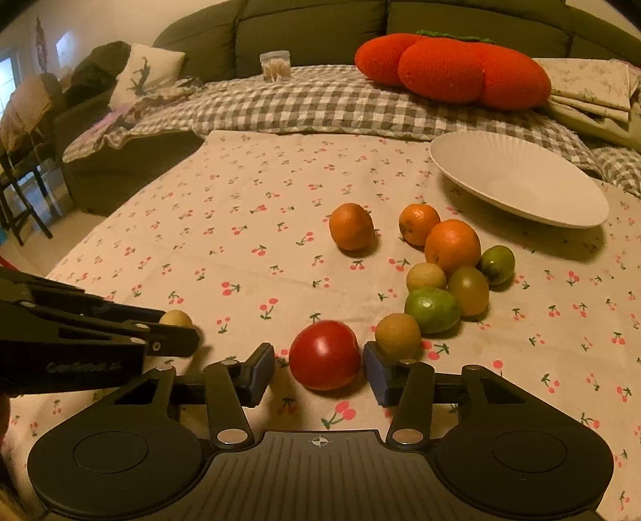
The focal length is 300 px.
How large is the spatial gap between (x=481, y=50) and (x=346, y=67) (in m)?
0.498

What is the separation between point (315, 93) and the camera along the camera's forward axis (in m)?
0.435

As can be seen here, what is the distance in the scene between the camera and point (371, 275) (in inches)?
8.37

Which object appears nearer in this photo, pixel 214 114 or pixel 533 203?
pixel 533 203

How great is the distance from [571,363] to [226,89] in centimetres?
94.4

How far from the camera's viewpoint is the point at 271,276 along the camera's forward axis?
22.2 cm

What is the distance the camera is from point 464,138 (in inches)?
12.30

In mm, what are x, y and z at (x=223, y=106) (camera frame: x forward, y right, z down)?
(487, -188, -329)

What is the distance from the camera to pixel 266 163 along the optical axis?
38.2 centimetres

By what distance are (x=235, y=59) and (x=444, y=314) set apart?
1206mm

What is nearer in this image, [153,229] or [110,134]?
[153,229]

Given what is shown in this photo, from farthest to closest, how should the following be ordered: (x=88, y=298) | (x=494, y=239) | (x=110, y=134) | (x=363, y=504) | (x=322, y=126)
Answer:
(x=110, y=134) → (x=322, y=126) → (x=494, y=239) → (x=88, y=298) → (x=363, y=504)

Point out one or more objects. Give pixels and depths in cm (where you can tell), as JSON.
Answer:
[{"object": "red tomato", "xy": [324, 354], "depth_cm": 14.1}, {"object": "small clear container", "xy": [276, 66]}, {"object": "orange pumpkin cushion", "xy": [452, 67], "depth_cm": 31.0}, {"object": "sofa", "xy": [280, 36], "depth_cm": 78.9}, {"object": "grey checked blanket", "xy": [320, 108], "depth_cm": 42.1}, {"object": "white plate", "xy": [517, 180], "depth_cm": 29.1}]

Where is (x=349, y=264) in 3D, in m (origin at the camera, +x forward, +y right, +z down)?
(0.224, 0.021, -0.010)

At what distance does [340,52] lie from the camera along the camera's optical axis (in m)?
0.750

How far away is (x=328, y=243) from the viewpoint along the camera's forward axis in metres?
0.243

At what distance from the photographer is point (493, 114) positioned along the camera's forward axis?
356 mm

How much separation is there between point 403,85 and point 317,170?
0.234 meters
